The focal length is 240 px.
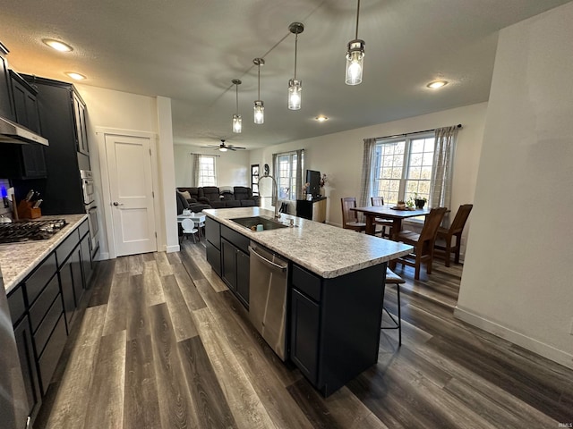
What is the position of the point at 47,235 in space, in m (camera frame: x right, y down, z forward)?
(-1.81, 0.16, 1.79)

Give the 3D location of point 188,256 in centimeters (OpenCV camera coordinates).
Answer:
(-164, 70, 393)

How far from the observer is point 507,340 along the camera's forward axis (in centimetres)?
199

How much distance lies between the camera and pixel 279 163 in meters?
8.70

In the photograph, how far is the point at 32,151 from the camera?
236 cm

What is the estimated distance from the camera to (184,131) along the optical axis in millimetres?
6410

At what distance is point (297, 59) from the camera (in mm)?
2455

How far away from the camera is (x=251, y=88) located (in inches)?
128

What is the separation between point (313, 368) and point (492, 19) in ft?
9.38

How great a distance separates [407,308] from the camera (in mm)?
2469

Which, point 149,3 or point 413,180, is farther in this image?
point 413,180

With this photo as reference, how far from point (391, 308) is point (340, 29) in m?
2.66

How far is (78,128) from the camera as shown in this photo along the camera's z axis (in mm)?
2814

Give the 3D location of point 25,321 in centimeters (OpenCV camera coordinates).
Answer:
(-132, 54, 119)

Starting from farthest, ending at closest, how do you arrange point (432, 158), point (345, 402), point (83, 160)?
point (432, 158) → point (83, 160) → point (345, 402)

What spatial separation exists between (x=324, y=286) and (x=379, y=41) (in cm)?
222

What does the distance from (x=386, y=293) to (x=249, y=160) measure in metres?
8.94

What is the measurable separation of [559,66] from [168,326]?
3691 millimetres

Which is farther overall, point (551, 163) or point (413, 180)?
point (413, 180)

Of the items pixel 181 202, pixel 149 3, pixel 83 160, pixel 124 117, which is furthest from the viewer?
pixel 181 202

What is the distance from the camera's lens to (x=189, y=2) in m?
1.68

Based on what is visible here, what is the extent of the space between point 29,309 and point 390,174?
220 inches

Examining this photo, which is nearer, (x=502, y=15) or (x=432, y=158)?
(x=502, y=15)
